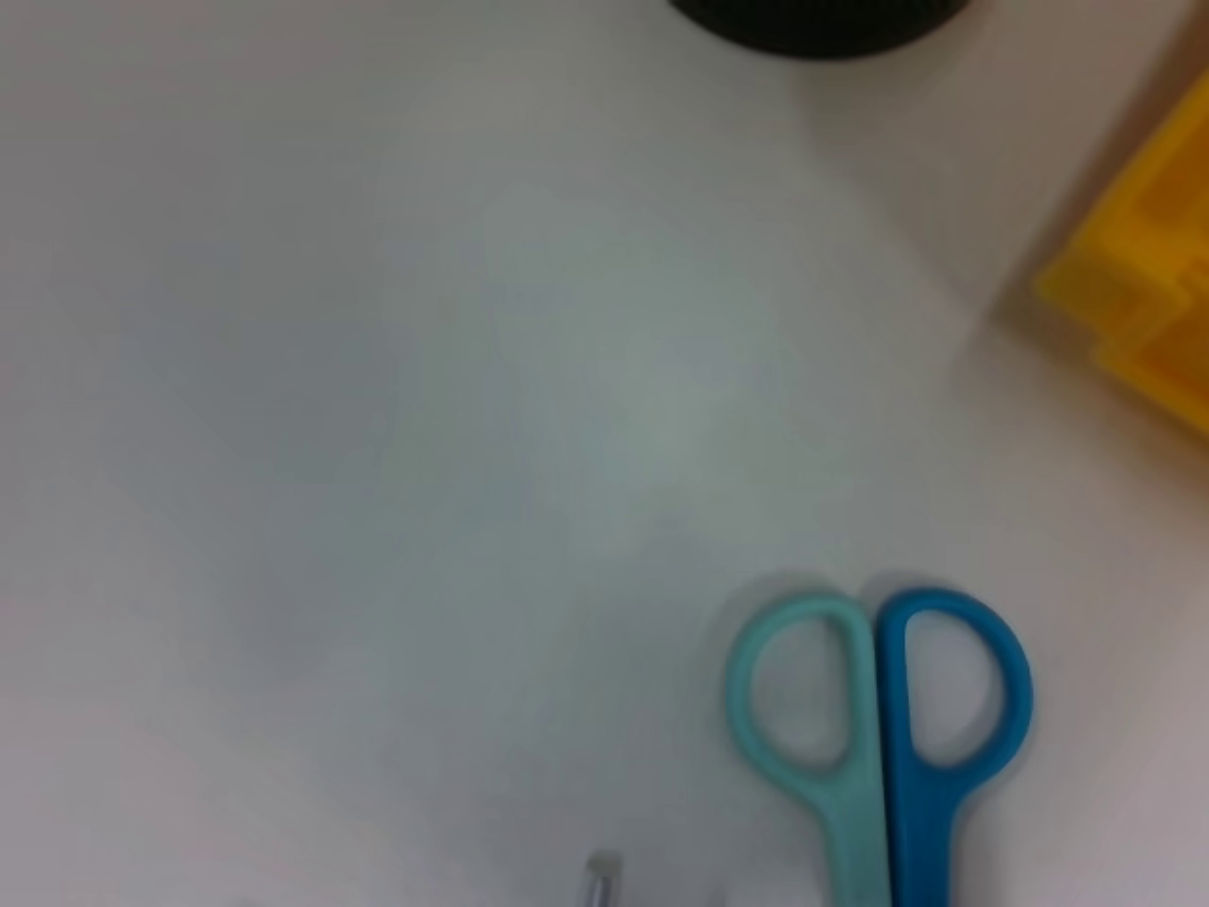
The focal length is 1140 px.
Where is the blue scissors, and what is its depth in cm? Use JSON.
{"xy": [883, 785], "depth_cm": 19.5}
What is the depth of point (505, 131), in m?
0.216
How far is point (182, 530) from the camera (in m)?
0.204
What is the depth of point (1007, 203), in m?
0.213
